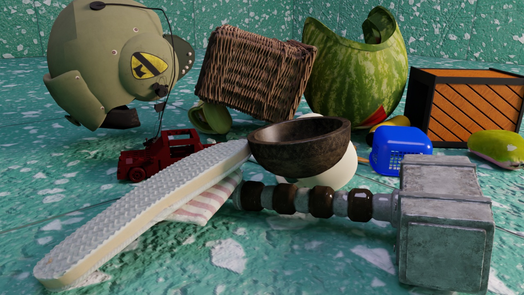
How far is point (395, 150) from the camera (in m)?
0.61
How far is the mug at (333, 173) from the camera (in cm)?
54.2
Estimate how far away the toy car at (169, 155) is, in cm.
59.4
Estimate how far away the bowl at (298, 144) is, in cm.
44.8
